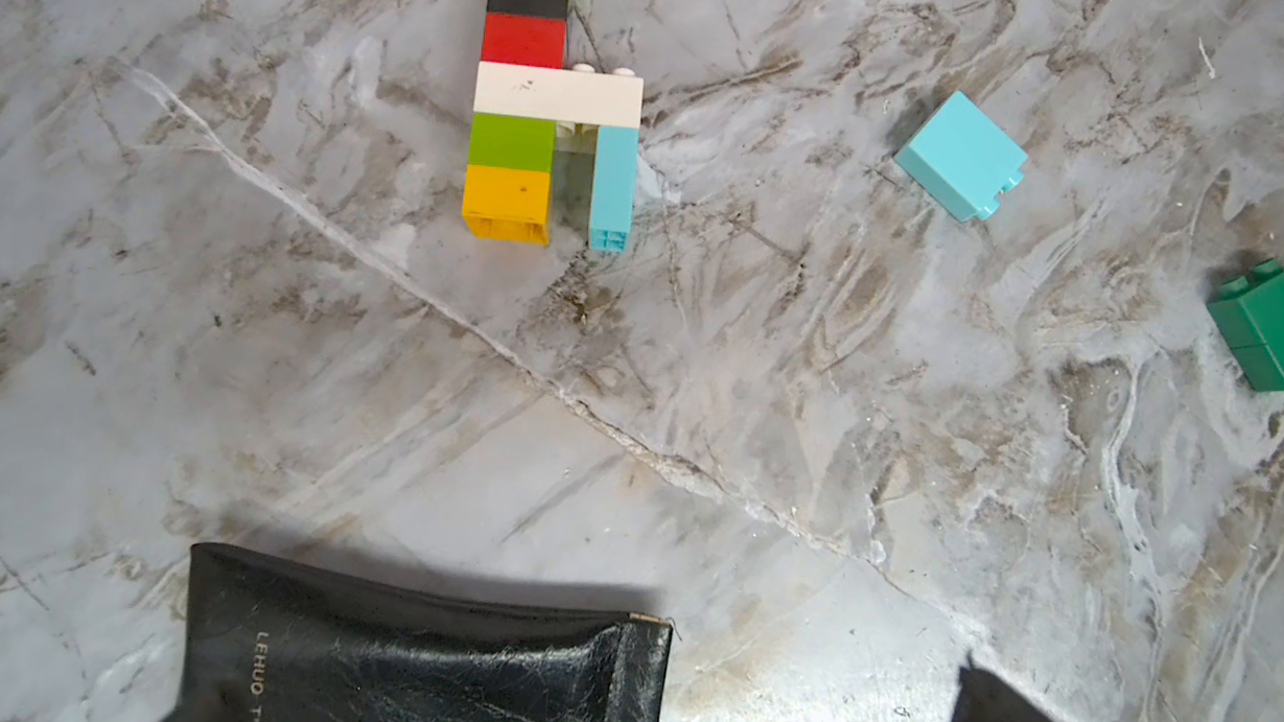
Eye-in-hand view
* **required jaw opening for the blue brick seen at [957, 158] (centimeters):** 4.1
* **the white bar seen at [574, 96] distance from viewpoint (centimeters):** 27.3
